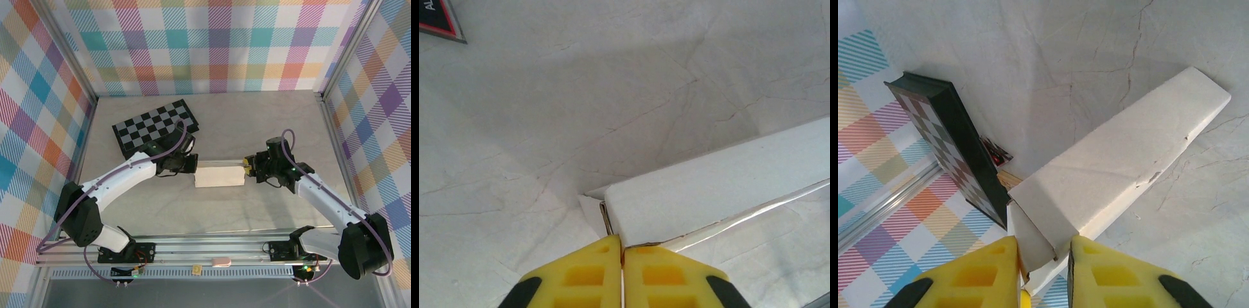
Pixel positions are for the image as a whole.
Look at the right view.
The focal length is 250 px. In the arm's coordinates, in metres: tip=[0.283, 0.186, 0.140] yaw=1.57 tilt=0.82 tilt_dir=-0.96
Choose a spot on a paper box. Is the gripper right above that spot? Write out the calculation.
Paper box: at (1120, 146)
Spot straight below the gripper: (1044, 249)
Error right in the picture: about -0.002 m
Error up in the picture: about 0.008 m
Picture right, in the arm's axes = (cos(yaw), sin(yaw)) = (cos(1.57), sin(1.57)) = (0.001, 1.000)
Picture up, in the arm's axes = (-sin(yaw), cos(yaw)) = (-1.000, 0.001)
Move = error right * picture right + error up * picture up = -0.002 * (0.001, 1.000) + 0.008 * (-1.000, 0.001) = (-0.008, -0.002) m
Goal = tip + move = (0.283, 0.186) + (-0.008, -0.002) = (0.275, 0.184) m
Length of the move = sqrt((-0.008)^2 + (-0.002)^2) = 0.008 m
Lined up (within 0.02 m)? 0.008 < 0.02, so yes
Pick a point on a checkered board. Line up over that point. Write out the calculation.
Checkered board: at (943, 141)
Spot straight below the gripper: (1044, 249)
Error right in the picture: about -0.310 m
Error up in the picture: about -0.234 m, ignoring height (the point only appears above the landing spot because of the viewpoint)
Picture right, in the arm's axes = (cos(yaw), sin(yaw)) = (cos(1.57), sin(1.57)) = (0.001, 1.000)
Picture up, in the arm's axes = (-sin(yaw), cos(yaw)) = (-1.000, 0.001)
Move = error right * picture right + error up * picture up = -0.310 * (0.001, 1.000) + (-0.234) * (-1.000, 0.001) = (0.234, -0.310) m
Goal = tip + move = (0.283, 0.186) + (0.234, -0.310) = (0.517, -0.124) m
Length of the move = sqrt(0.234^2 + (-0.310)^2) = 0.388 m
Already lined up (within 0.02 m)? 0.388 >= 0.02, so no
